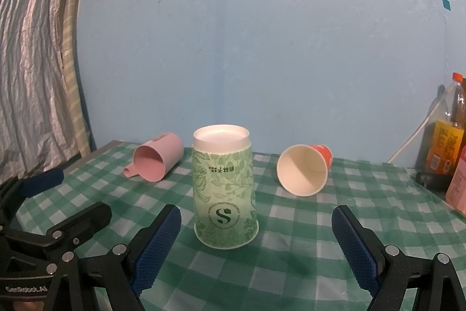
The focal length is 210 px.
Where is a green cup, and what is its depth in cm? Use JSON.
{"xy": [222, 156], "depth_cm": 18.6}
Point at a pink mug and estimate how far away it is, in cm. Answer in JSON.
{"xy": [165, 150], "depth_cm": 34.1}
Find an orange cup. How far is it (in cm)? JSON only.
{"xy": [302, 165], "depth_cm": 36.1}
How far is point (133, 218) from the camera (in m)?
0.247
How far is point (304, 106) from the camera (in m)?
0.423
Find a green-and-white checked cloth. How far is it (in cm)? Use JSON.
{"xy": [282, 300], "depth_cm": 16.2}
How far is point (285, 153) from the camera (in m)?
0.334
